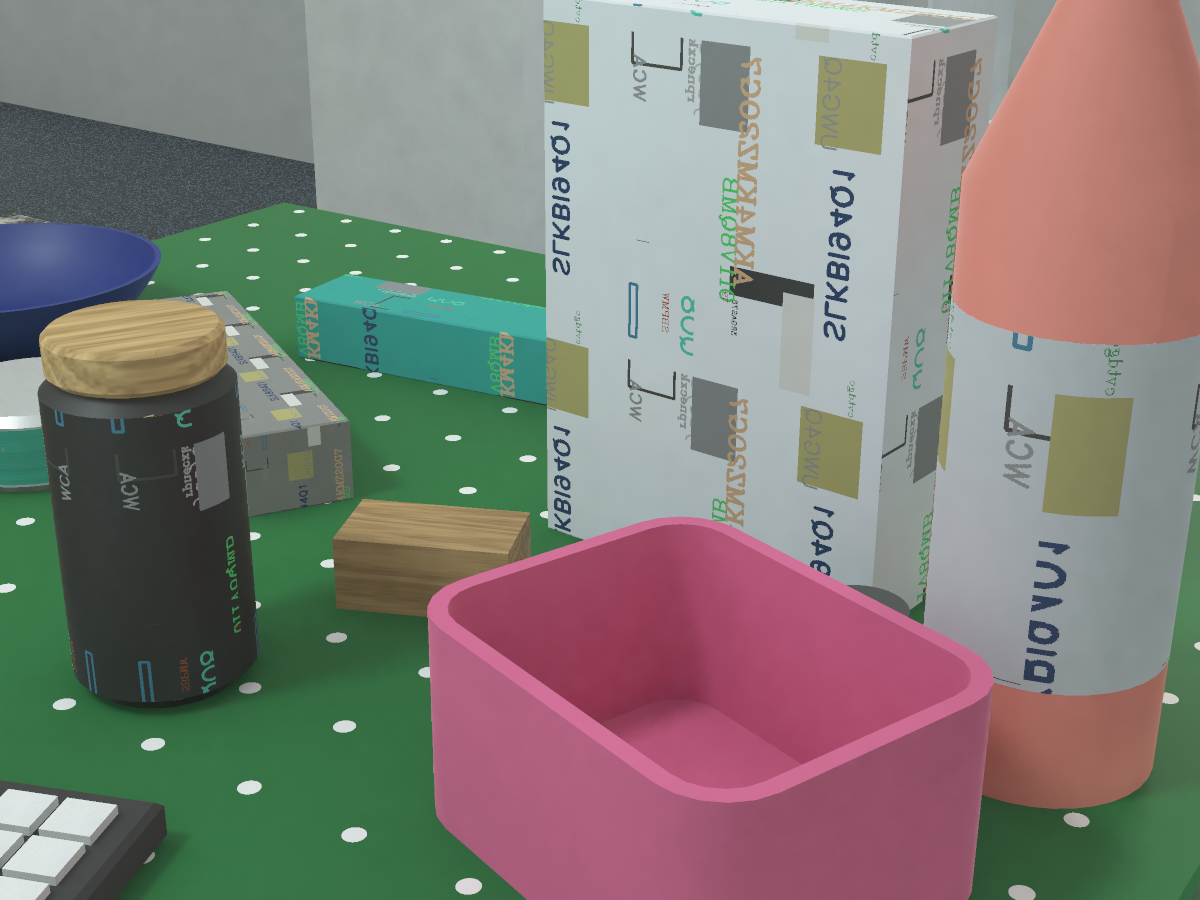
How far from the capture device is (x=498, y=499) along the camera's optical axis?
2.421 ft

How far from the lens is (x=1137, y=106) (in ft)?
1.494

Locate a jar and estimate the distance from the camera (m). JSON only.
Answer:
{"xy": [149, 500], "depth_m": 0.543}

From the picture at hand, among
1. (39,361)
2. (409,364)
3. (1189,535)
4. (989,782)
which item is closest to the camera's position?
(989,782)

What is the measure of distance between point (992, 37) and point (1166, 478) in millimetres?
177

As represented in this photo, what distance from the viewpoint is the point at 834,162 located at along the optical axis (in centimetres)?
57.1

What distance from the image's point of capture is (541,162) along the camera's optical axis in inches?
91.75

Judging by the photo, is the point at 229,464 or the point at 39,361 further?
the point at 39,361

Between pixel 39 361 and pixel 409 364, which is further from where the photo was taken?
pixel 409 364

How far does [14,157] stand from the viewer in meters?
4.694

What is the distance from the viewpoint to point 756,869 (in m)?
0.419

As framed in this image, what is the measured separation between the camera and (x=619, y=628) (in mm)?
557

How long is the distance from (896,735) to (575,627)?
0.449ft

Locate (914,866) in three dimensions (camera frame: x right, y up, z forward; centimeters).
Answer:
(8.4, -11.1, 45.9)

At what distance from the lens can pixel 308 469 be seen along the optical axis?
28.48 inches

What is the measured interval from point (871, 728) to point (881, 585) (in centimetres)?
11.5

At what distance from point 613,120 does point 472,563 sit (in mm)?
169

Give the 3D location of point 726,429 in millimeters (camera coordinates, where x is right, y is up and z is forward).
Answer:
(47, 8, 635)
